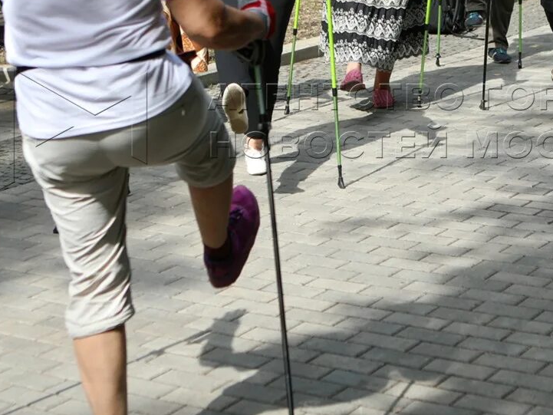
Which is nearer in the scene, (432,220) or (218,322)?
(218,322)

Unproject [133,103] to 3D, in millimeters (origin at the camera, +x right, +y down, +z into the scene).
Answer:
(-414, -302, 4429)

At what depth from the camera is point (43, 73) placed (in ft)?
14.6

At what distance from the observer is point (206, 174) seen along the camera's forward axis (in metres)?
4.84

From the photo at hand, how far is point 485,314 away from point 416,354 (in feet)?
1.79

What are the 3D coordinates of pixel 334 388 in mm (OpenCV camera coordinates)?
(208, 649, 5479)

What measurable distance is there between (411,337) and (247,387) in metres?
0.79

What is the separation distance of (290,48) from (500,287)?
623cm

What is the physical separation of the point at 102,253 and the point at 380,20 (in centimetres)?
568

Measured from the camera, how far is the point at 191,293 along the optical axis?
6630 mm

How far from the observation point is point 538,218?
7595mm

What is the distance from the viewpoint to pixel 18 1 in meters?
4.39

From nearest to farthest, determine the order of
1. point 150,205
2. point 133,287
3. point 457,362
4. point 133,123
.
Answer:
1. point 133,123
2. point 457,362
3. point 133,287
4. point 150,205

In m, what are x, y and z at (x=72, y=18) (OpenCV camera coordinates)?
(-0.58, -0.54, 4.36)

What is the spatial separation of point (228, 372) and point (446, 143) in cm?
392

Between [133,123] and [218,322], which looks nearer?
[133,123]

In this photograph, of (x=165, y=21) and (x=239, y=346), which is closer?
(x=165, y=21)

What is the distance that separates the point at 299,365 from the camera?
5727 mm

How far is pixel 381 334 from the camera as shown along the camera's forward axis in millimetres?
6026

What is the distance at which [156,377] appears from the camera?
5.67 meters

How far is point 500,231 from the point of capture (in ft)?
24.3

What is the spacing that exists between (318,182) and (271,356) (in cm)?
271

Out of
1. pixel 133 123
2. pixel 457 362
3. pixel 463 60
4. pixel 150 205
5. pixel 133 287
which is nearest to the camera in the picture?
pixel 133 123
